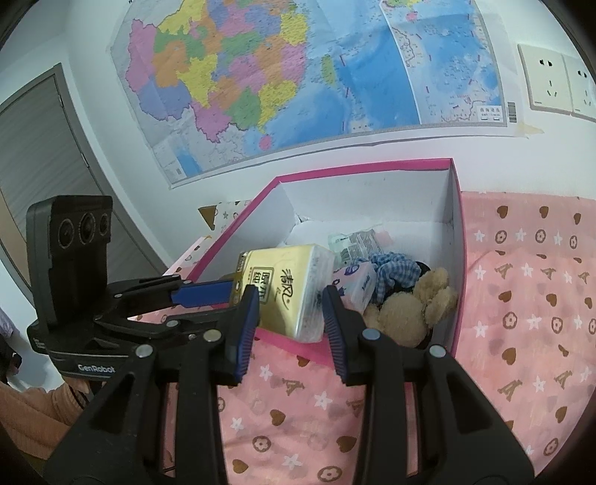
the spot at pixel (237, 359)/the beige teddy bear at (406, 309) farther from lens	beige teddy bear at (406, 309)
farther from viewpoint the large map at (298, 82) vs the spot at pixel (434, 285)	large map at (298, 82)
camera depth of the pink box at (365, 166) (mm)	300
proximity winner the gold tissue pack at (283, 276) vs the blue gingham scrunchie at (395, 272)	gold tissue pack
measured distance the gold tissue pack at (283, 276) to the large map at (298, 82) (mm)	307
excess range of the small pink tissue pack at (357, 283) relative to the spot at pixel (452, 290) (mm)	42
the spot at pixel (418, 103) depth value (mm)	229
